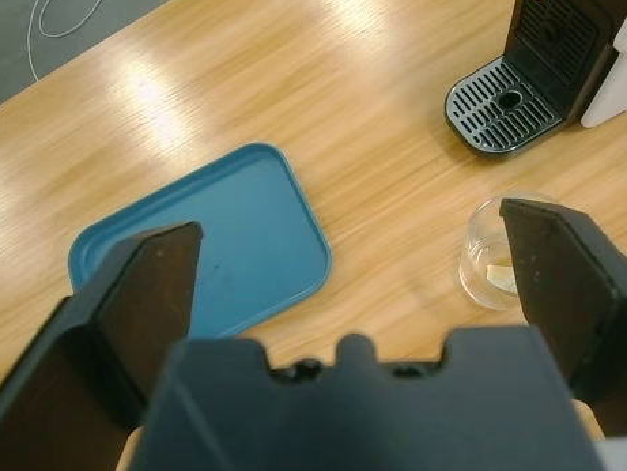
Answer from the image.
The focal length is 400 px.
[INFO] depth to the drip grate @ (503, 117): 0.338 m
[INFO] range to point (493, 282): 0.321 m
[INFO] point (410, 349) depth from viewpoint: 0.323 m
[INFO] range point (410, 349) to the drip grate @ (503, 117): 0.214 m
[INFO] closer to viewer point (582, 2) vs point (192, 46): point (582, 2)
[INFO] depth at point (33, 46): 1.791 m
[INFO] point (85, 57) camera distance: 0.530 m
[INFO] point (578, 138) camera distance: 0.340 m
